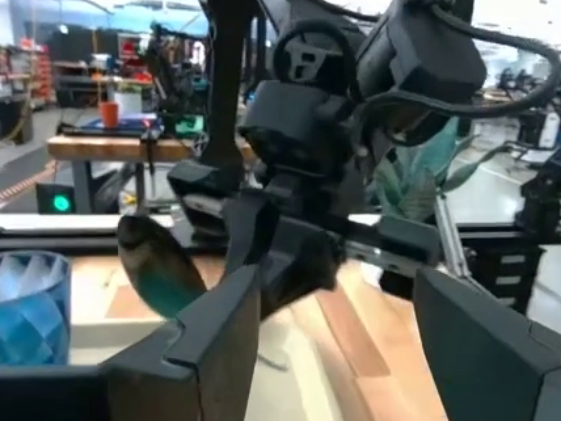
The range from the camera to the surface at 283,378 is 39.8cm.
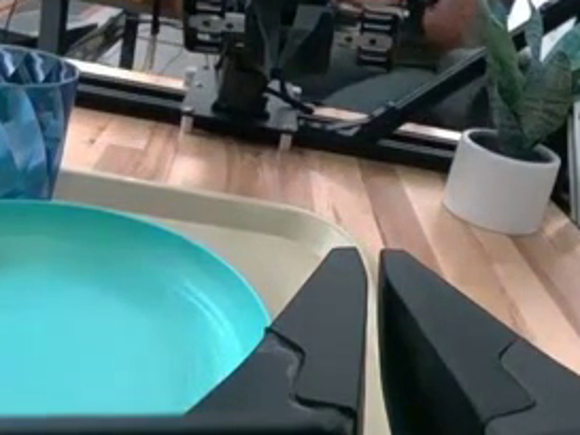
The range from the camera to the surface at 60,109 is 45.0cm.
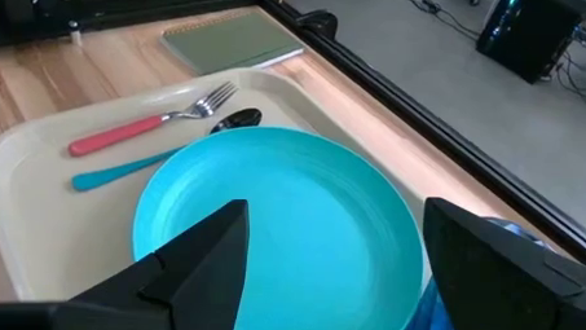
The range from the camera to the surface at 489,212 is 48.6cm.
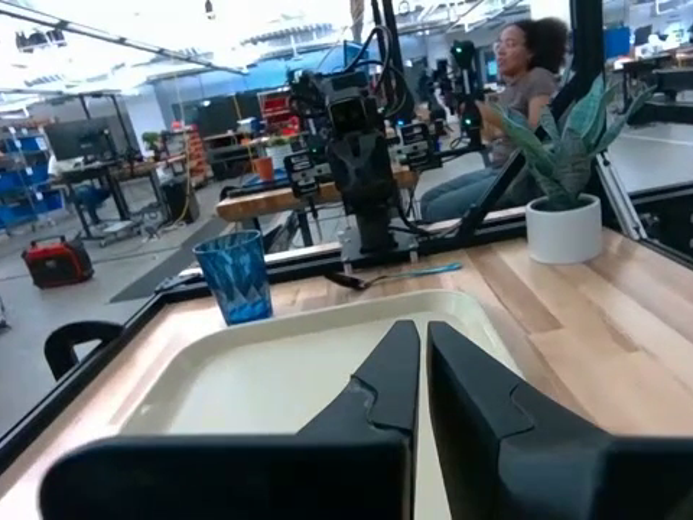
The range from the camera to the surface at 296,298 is 69.8cm.
